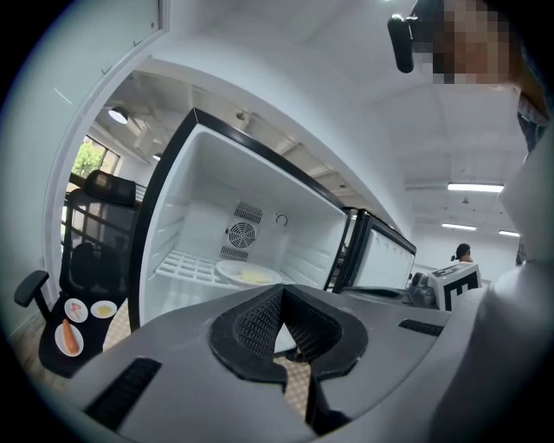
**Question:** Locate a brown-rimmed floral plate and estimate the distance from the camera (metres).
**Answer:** Not in this picture.

**Question:** What's the depth of point (241, 201) in this frame (metres)?
**Answer:** 0.39 m.

**Question:** Locate a plate and estimate the distance from the camera (metres).
**Answer:** (246, 275), 0.29 m

